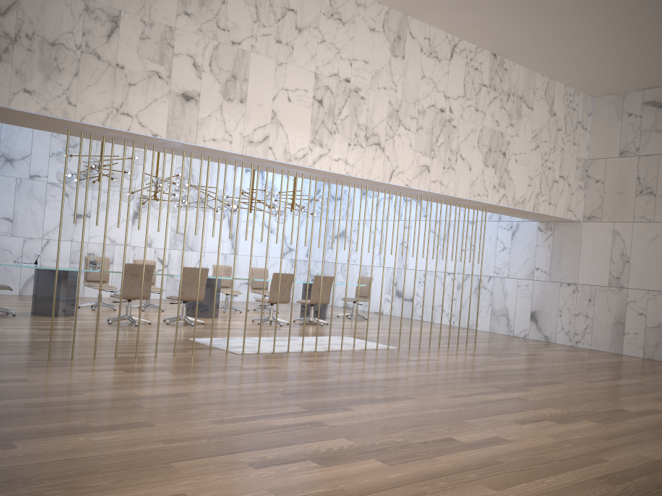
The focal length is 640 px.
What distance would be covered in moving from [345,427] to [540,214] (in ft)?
27.1

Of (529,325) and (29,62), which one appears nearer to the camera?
(29,62)

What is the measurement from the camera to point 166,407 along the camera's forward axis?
516 cm

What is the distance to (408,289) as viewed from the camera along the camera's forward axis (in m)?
16.3

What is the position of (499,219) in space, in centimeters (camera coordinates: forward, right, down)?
(1443, 376, -65)

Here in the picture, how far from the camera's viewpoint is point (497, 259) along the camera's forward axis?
1438 centimetres

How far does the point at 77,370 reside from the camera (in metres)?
6.34

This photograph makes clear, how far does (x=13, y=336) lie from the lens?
26.4 feet

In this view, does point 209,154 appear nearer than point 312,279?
Yes

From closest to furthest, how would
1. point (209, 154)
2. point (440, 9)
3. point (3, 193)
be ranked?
point (209, 154) → point (440, 9) → point (3, 193)

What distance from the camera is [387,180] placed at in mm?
9367

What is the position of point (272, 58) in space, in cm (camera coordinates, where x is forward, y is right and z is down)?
(800, -73, -236)

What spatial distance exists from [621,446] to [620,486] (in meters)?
1.13

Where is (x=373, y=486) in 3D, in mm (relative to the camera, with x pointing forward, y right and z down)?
(3733, 247, 1399)

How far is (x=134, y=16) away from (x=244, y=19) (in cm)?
141

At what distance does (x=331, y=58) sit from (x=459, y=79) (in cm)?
266

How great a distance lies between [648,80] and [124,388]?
10.5m

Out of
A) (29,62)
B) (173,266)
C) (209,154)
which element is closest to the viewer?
(29,62)

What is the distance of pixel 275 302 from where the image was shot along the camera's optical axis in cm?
1204

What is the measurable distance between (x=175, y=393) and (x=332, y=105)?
4.60 meters

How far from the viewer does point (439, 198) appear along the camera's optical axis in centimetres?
1091

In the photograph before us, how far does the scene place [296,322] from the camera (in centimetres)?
1293

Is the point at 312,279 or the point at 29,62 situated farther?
the point at 312,279
